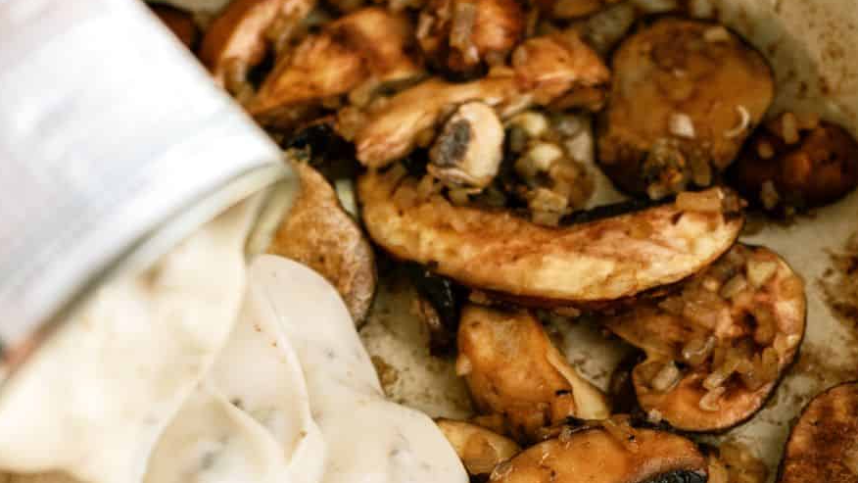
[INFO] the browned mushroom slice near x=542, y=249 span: 0.062m
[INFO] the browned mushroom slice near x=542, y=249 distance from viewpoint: 0.442m
